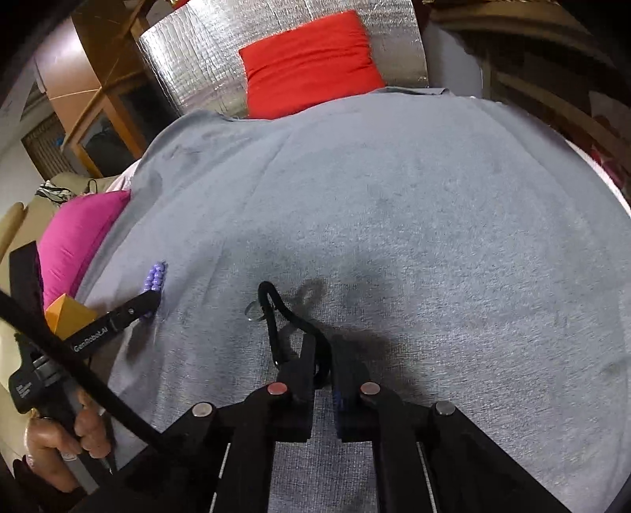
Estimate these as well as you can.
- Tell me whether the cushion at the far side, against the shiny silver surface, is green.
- No, that cushion is red.
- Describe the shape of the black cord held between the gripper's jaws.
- The black cord is bent into a narrow loop.
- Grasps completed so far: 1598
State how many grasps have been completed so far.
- 1598 grasps
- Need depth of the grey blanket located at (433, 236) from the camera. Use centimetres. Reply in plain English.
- I'd estimate 15.3 cm.
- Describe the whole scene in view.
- A gripper holds a looped black cord above a large surface covered with grey cloth. A red cushion rests at the far side against a shiny silver surface, and a pink cushion is at the left. A hand and a second black gripper are also visible on the left, near a yellow object and some purple beads.
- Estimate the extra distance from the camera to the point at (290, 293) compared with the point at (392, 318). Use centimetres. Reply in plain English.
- That's about 3.0 cm.
